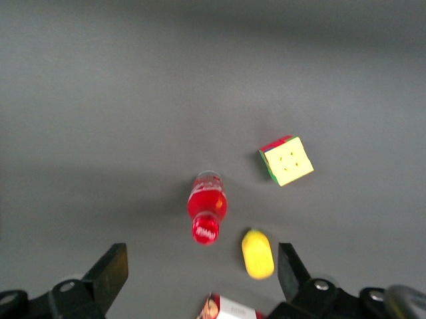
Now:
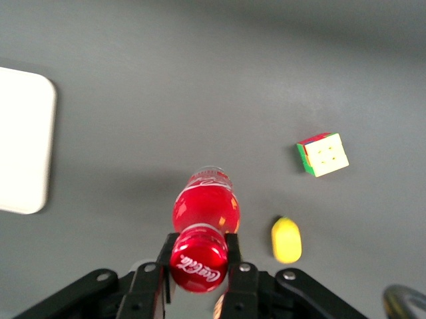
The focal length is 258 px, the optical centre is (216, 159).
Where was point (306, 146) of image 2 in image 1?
[266, 154]
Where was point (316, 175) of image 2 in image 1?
[280, 184]
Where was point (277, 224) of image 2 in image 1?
[247, 237]
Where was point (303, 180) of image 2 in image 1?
[269, 189]
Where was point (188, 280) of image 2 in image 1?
moved
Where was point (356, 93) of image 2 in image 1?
[316, 90]
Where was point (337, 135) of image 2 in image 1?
[297, 139]
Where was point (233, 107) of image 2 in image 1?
[187, 118]
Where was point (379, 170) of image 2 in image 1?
[348, 169]
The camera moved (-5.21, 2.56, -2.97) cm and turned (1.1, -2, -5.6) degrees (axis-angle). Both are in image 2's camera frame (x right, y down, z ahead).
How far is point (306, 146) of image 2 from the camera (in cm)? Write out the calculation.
Same point in image 1: (266, 154)
Lens distortion: small
Corrected for the turn = (266, 154) rotated by (-1.1, 2, 5.6) degrees = (275, 164)
Shift in x = 275 − 306 = -31 px
Pixels from centre = 275 − 216 = 59 px
Depth = (focal length × move right − pixels from centre × move ahead) / shift = (258 × (-5.21) − 59 × (-2.97)) / (-31) = (-1344.18 − (-175.23)) / (-31) = -1168.95 / (-31) = 37.7 cm
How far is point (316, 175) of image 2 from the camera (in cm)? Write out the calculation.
Same point in image 1: (280, 184)
Lens distortion: small
Corrected for the turn = (280, 184) rotated by (-1.1, 2, 5.6) degrees = (287, 196)
Shift in x = 287 − 316 = -29 px
Pixels from centre = 287 − 216 = 71 px
Depth = (focal length × move right − pixels from centre × move ahead) / shift = (258 × (-5.21) − 71 × (-2.97)) / (-29) = (-1344.18 − (-210.87)) / (-29) = -1133.31 / (-29) = 39.1 cm
